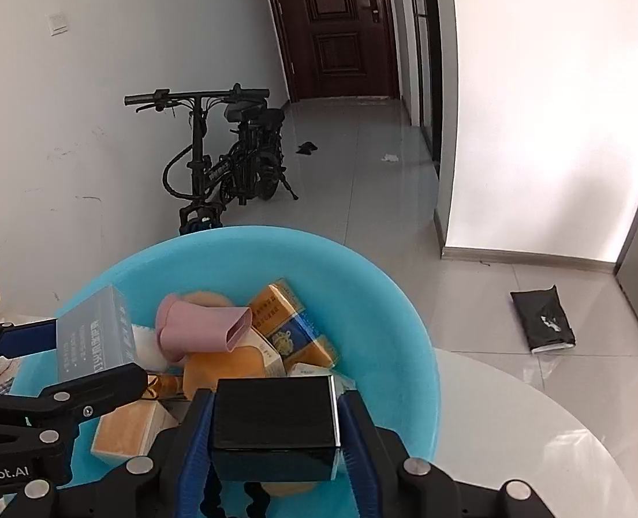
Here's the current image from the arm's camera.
Input: Say which is nearer to the lens: the point at (x=558, y=468) or the glossy black rectangular box at (x=276, y=428).
Output: the glossy black rectangular box at (x=276, y=428)
Input: how far away is the point at (x=141, y=85) from the camera in this shot
(in metres)
Output: 1.318 m
Input: how far between the point at (x=291, y=189) and the glossy black rectangular box at (x=276, y=428)
(in metres)
Output: 2.039 m
Input: Please report the distance between the lens and the point at (x=334, y=26). (in metres)
Output: 3.204 m
